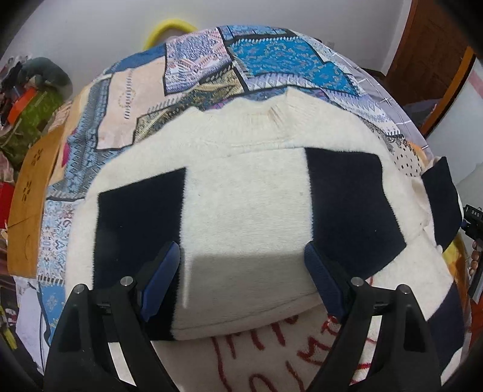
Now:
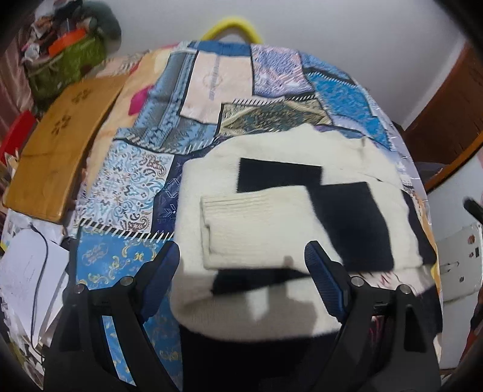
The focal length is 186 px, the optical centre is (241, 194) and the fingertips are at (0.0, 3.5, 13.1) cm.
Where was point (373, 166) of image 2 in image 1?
[301, 129]
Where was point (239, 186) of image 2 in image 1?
[97, 229]
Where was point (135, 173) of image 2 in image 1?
[58, 228]
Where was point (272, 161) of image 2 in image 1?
[127, 185]
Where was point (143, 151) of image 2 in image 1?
[63, 203]
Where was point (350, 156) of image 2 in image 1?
[255, 127]
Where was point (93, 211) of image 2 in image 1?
[42, 268]
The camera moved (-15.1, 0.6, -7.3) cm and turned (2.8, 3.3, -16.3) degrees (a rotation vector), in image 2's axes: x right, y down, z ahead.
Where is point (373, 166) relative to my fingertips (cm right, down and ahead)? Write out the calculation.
Same point in image 1: (301, 129)
Lens distortion: too large to triangulate
Estimated depth ≈ 24.8 cm
Right of the camera ≈ 21.7 cm
Down from the camera ≈ -4.6 cm
Offset = (right, down, depth) - fingertips = (21.7, -4.6, 24.8) - (0.0, 3.5, 13.1) = (21.7, -8.1, 11.7) cm
Is that point where the fingertips would close? no
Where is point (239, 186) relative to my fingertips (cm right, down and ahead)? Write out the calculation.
Same point in image 1: (97, 229)
Lens distortion: too large to triangulate
Estimated depth ≈ 20.4 cm
Right of the camera = (x - centre x) * depth / focal length = (239 - 241) * 20.4 / 186 = -0.2 cm
Down from the camera = (y - centre y) * depth / focal length = (186 - 194) * 20.4 / 186 = -0.9 cm
Offset = (right, down, depth) - fingertips = (-0.2, -0.9, 20.4) - (0.0, 3.5, 13.1) = (-0.2, -4.4, 7.3) cm
Is that point where the fingertips would close? no
